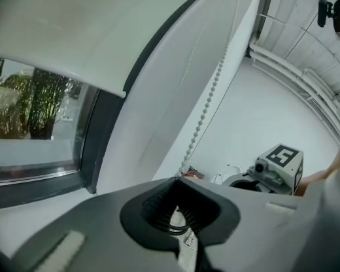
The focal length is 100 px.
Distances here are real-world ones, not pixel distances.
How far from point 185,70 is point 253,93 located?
185.6 cm

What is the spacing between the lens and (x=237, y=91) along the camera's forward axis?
4.614ft

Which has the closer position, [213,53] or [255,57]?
[213,53]

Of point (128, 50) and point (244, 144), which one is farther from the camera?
point (244, 144)

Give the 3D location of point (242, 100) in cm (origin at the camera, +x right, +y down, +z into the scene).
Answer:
(125.6, -60.6, 138.8)

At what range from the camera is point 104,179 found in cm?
39.5

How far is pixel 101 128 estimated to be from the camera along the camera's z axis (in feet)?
1.065

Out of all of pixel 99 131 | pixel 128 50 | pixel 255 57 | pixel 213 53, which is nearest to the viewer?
pixel 213 53

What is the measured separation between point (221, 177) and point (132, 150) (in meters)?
1.438

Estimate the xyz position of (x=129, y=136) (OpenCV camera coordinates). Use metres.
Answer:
(-0.131, 0.002, 0.313)

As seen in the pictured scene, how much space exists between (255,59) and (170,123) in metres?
2.153

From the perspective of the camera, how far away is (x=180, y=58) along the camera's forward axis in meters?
0.234

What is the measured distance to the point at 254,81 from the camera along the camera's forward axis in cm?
126.6

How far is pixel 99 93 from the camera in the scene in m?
0.324

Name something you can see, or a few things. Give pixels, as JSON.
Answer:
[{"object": "bead chain", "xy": [205, 109]}, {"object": "blind", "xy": [101, 23]}]

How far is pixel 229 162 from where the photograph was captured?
1529 millimetres

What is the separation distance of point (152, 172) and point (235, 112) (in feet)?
5.665

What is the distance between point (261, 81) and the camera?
3.961 feet
